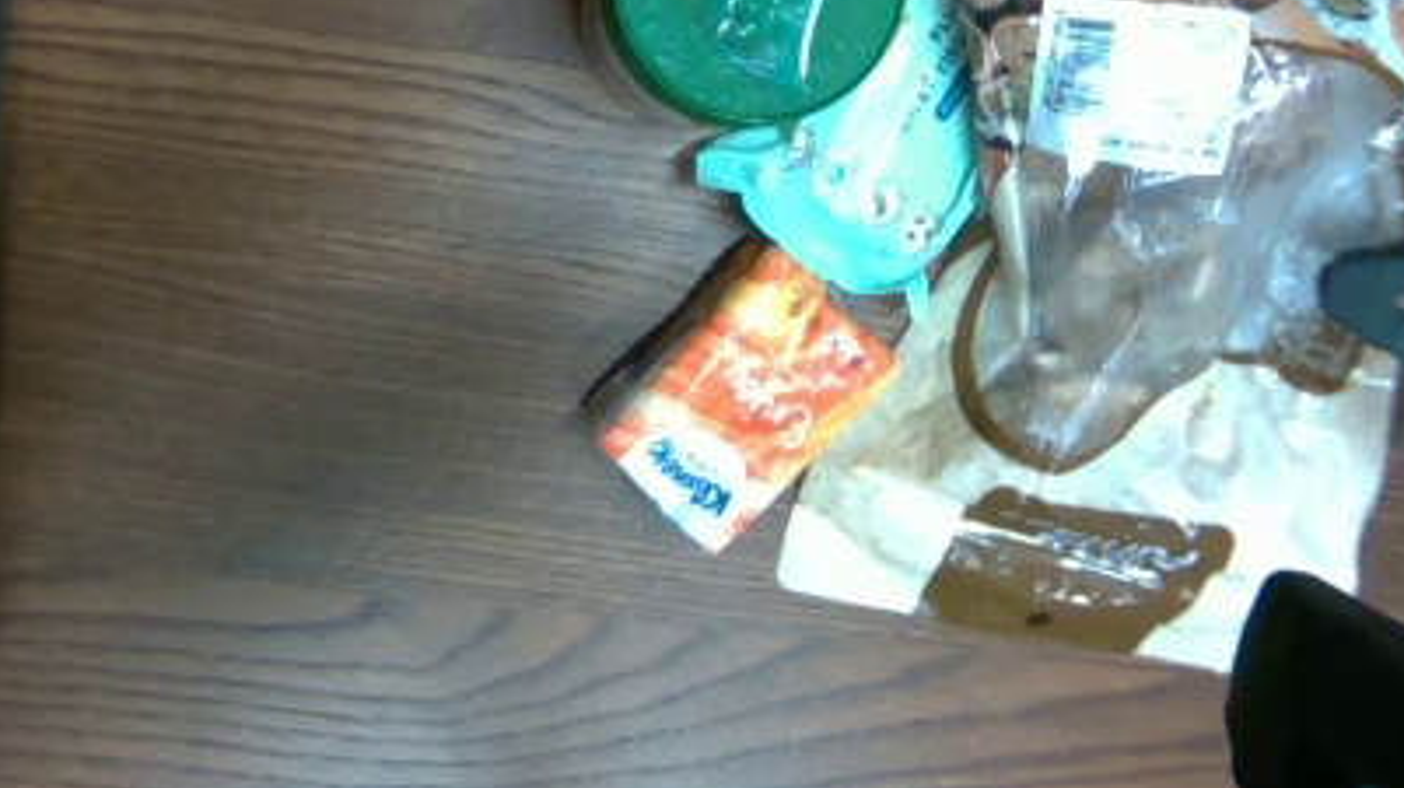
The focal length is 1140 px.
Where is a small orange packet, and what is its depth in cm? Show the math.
Location: (747, 379)
Opposite edges: (641, 487), (829, 299)
Size in pixels = sqrt((829 - 641)**2 + (487 - 299)**2) = 266 px
True size ~ 7.3 cm
Distance from the camera = focal length * true size / size in pixels = 1140 * 7.3 / 266 = 31.3 cm
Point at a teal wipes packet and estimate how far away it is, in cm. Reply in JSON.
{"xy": [856, 180], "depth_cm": 30.7}
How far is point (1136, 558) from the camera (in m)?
0.329
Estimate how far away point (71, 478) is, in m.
0.332
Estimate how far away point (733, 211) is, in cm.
33.5
